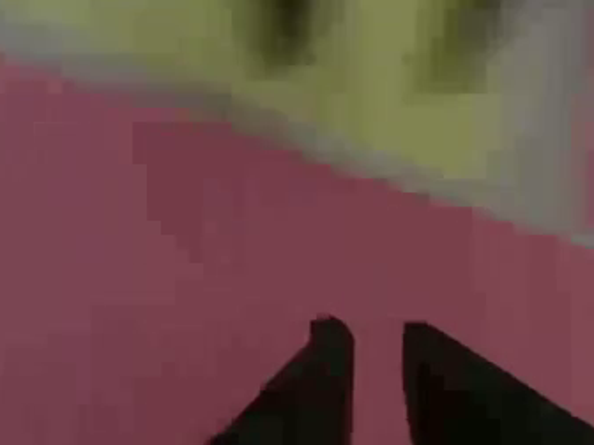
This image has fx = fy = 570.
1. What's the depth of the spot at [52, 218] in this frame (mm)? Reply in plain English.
Judging by eye, the spot at [52, 218] is 183mm from the camera.
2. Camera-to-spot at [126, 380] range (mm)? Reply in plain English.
In camera coordinates, the spot at [126, 380] has a depth of 172mm.
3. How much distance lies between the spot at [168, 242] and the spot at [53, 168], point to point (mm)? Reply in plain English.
The spot at [168, 242] and the spot at [53, 168] sit about 44mm from each other.
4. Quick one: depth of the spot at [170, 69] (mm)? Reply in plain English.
The image puts the spot at [170, 69] at a depth of 210mm.
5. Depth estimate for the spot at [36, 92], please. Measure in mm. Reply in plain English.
The spot at [36, 92] has a depth from the camera of 196mm.
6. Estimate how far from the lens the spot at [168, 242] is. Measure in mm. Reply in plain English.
Along the camera's viewing axis, the spot at [168, 242] is 189mm out.
